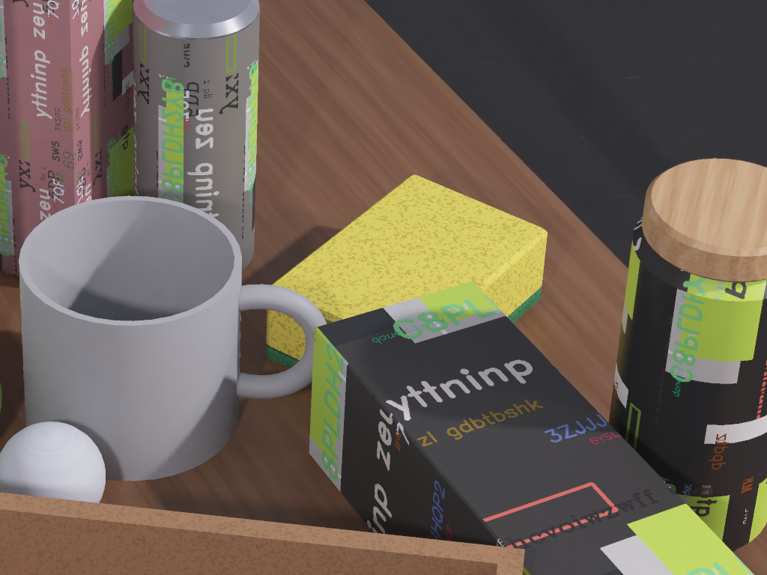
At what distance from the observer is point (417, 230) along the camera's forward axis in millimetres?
1122

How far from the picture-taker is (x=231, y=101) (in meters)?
1.089

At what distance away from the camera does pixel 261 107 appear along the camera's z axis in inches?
49.87

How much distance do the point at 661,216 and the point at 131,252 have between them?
0.805ft

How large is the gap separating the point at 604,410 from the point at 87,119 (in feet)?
0.821

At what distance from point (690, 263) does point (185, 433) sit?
224mm

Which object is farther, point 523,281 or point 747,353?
point 523,281

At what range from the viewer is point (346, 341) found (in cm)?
101.0

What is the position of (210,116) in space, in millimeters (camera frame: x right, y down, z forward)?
(-73, -72, 1089)

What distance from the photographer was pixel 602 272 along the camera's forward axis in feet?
3.836

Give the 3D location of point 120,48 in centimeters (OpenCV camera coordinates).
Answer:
(-11.2, -10.2, 110.5)

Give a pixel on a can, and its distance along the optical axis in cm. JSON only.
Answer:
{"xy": [198, 108], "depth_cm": 108.5}

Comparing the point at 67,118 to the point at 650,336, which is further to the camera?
the point at 67,118

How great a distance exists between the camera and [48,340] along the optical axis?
1010 mm

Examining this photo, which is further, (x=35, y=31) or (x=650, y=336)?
(x=35, y=31)

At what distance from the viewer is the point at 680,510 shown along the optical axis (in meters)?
0.939

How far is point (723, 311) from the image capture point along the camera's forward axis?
3.079 feet

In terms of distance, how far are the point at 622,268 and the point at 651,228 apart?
0.227 metres

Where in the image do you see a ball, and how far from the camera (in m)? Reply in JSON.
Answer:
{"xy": [52, 463], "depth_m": 0.984}
